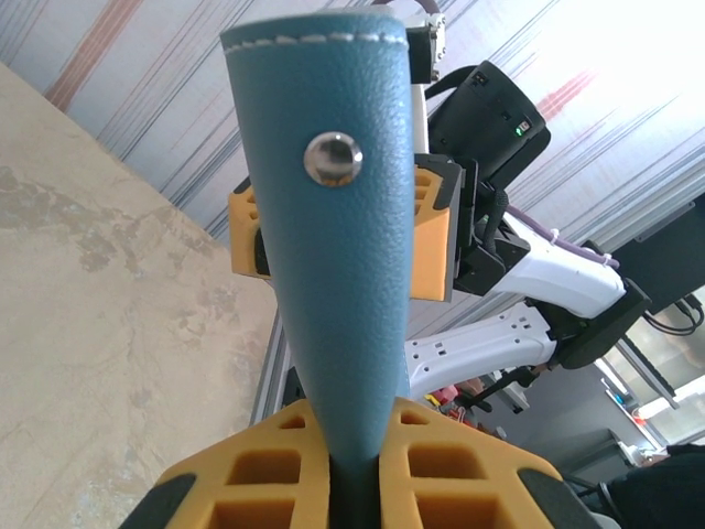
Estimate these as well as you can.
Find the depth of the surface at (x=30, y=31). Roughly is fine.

60 centimetres

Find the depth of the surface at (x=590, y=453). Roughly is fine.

305 centimetres

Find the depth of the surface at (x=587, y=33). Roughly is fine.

62 centimetres

